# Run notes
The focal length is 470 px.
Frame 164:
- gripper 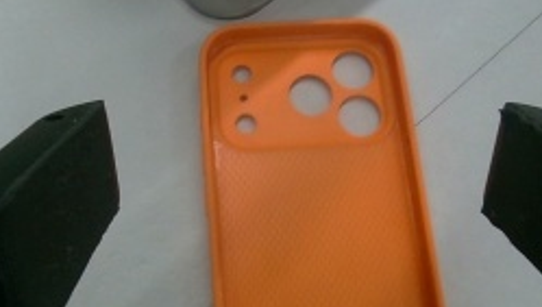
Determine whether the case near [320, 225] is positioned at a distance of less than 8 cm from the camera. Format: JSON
{"estimate": false}
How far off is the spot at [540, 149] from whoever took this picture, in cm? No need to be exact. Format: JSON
{"estimate_cm": 9}
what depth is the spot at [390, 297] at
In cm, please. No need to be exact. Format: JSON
{"estimate_cm": 16}
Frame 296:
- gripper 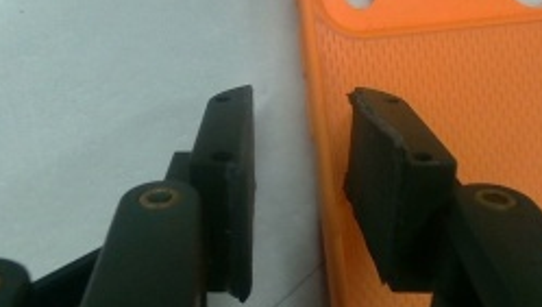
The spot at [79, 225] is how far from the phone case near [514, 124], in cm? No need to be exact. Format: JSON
{"estimate_cm": 11}
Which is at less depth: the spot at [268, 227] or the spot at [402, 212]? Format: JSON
{"estimate": "spot at [402, 212]"}
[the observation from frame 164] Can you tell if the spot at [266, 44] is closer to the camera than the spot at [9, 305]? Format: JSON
{"estimate": false}
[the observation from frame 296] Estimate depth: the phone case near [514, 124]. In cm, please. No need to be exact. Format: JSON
{"estimate_cm": 11}
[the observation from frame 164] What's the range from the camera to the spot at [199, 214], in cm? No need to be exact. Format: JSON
{"estimate_cm": 17}
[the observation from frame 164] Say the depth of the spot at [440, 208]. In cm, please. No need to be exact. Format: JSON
{"estimate_cm": 17}
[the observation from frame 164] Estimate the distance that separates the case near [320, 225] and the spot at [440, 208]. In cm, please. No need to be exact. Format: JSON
{"estimate_cm": 5}
